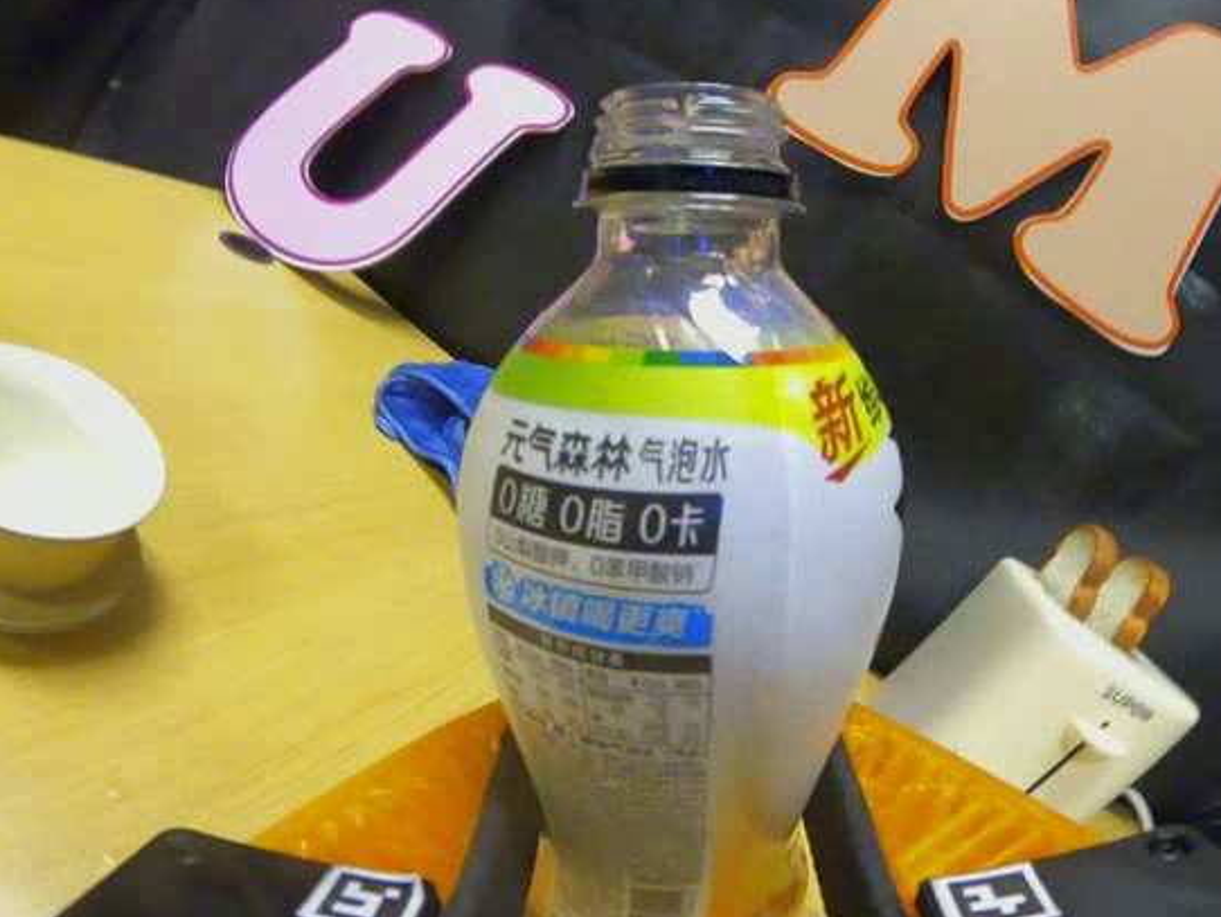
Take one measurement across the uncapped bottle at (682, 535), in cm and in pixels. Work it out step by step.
Physical size ~ 5.3 cm
Opposite edges: (470, 568), (898, 503)
Size in the image = sqrt((898 - 470)**2 + (568 - 503)**2) = 433 px
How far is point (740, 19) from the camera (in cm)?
60.8
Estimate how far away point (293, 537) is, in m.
0.288
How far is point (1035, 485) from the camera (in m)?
0.534
